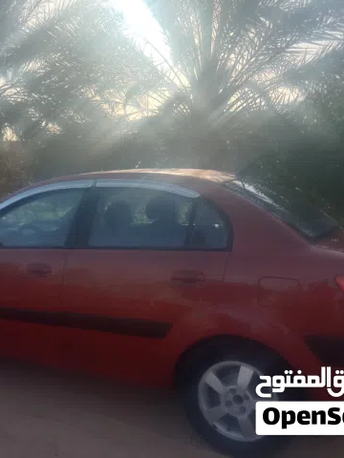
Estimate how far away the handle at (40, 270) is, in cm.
283.3
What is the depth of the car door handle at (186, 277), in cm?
238.1
